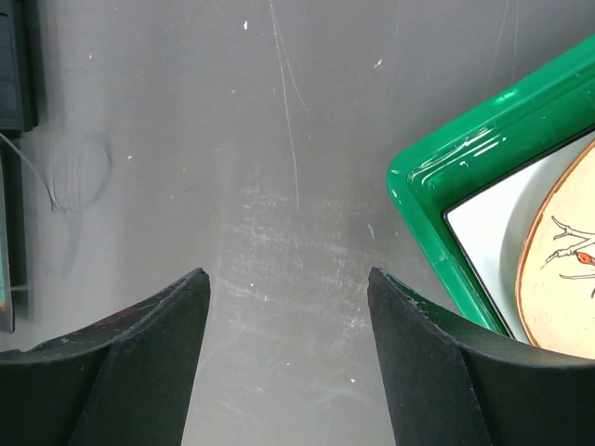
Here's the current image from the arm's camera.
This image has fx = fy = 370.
does the gripper need to shift left to line up with the round tan plate at pixel 567,269
No.
What lateral correction lines the TCP up with the green tray at pixel 437,233 (millimetres)?
right 80
What's the forward offset of the round tan plate at pixel 567,269 from the fingertips along the tool axis (millimetres)? Just the number.
33
After going 77 millimeters forward, am I still short of the green tray at pixel 437,233?
No.
